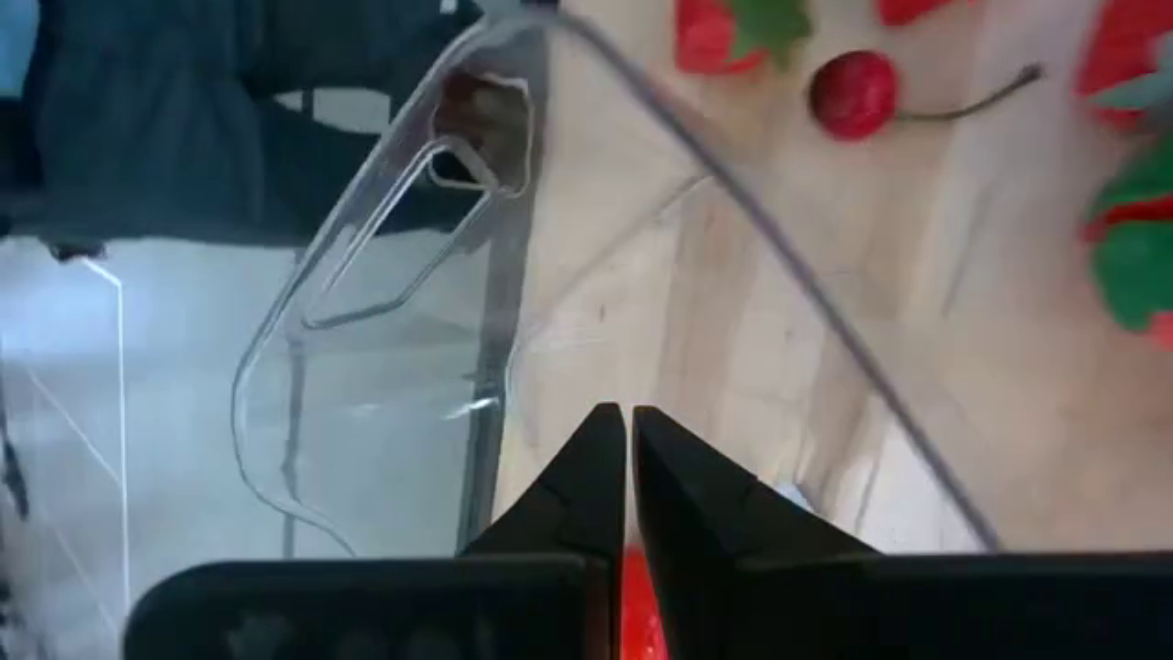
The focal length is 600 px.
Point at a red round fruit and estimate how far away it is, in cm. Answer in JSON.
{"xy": [856, 79], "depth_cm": 15.3}
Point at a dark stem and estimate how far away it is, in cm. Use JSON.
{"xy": [1032, 74], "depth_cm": 14.3}
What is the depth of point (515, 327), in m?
0.254
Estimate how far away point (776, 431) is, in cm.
19.1
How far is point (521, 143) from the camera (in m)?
0.227
